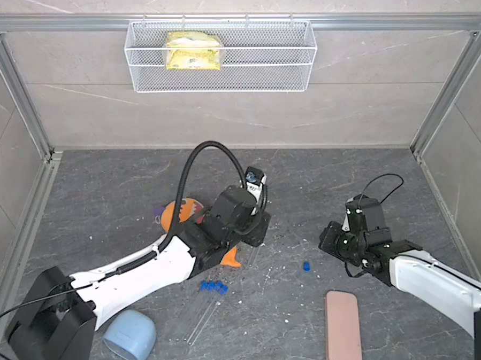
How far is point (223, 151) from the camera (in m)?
0.692
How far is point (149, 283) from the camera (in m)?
0.531
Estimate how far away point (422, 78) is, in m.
1.080
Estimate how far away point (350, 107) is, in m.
1.148
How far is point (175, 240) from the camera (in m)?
0.597
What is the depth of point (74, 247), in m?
1.018
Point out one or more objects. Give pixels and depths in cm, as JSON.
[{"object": "pink rectangular case", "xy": [342, 314], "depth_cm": 87.1}, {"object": "white wire basket", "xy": [284, 60], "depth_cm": 90.3}]
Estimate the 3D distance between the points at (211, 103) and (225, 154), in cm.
48.2
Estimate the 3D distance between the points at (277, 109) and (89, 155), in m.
0.597
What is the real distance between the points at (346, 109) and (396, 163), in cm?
23.8
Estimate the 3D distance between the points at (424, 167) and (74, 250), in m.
1.094
